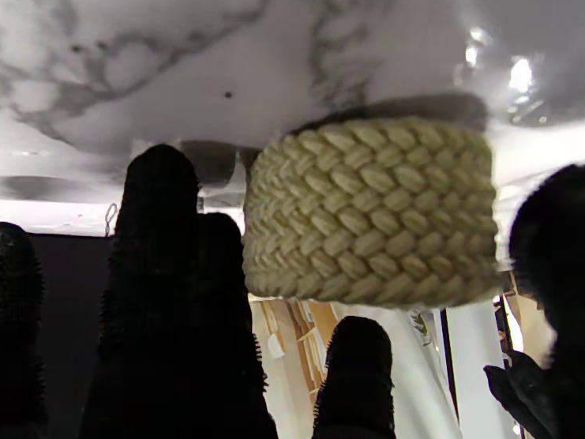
<question>Where along the depth axis is the spot at pixel (455, 41), counting from the camera, in centimetres? Roughly is fine.</question>
<answer>7 cm</answer>
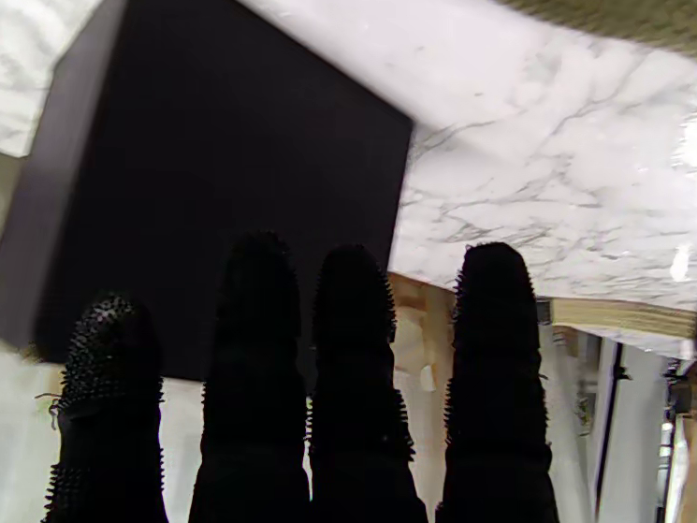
<question>Where along the depth axis is the spot at pixel (336, 27), counting from the camera, in centimetres? Roughly is fine.</question>
<answer>20 cm</answer>
